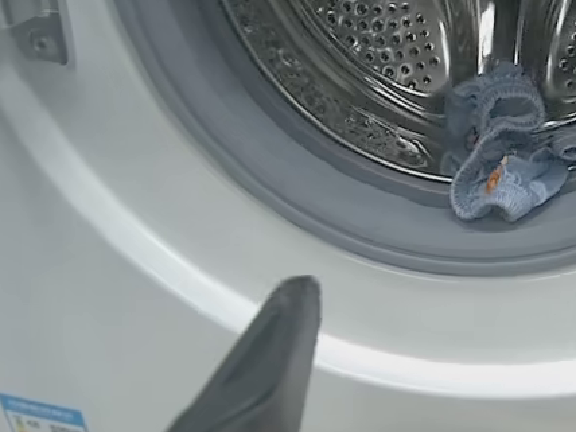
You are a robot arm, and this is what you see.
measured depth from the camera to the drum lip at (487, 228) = 0.38 meters
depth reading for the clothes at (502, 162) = 0.40 meters
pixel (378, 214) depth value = 0.41 meters
